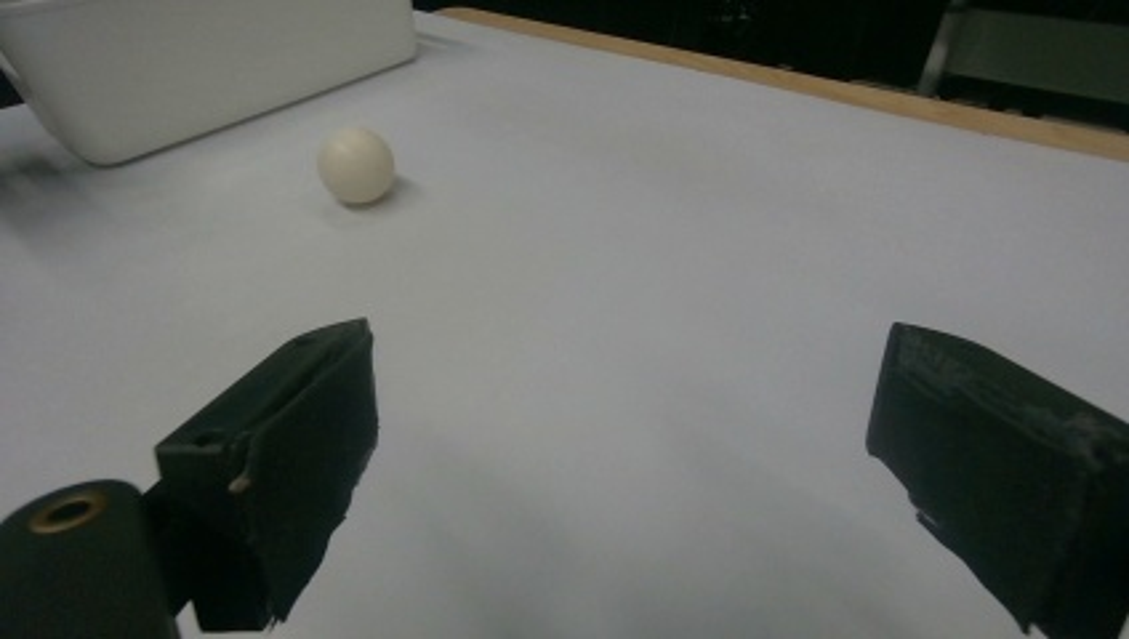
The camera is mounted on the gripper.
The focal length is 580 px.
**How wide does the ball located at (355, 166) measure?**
3.8 centimetres.

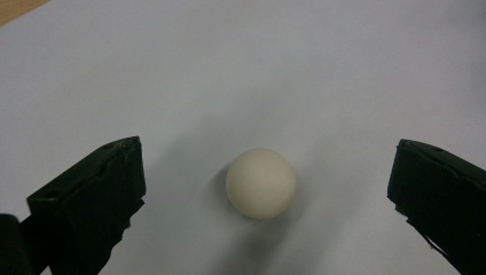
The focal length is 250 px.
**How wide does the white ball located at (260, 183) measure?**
3.9 centimetres.

